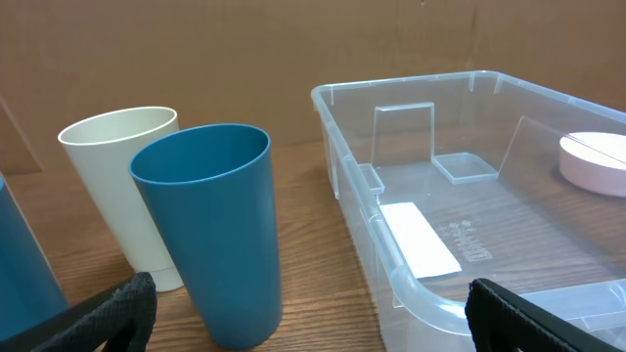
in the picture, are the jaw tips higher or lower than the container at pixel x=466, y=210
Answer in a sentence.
The jaw tips are lower in the picture.
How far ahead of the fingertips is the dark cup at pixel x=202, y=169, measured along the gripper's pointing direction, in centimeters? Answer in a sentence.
The dark cup at pixel x=202, y=169 lies ahead of the gripper tips, along the gripper axis, by 16.0cm.
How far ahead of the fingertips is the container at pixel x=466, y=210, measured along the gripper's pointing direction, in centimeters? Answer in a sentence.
The container at pixel x=466, y=210 lies ahead of the gripper tips, along the gripper axis, by 27.0cm.
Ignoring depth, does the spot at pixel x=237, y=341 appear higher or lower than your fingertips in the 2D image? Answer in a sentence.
In the 2D image, the spot at pixel x=237, y=341 appears lower than the fingertips.
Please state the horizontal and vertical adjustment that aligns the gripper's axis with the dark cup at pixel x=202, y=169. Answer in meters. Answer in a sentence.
In the end effector's frame, pointing the fingers straight at the dark cup at pixel x=202, y=169 calls for a shift of 0.089m to the left and 0.034m down.
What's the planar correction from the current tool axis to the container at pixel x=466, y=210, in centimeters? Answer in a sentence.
The sideways and vertical offset from the gripper's axis to the container at pixel x=466, y=210 is 19.1cm to the right and 14.2cm down.
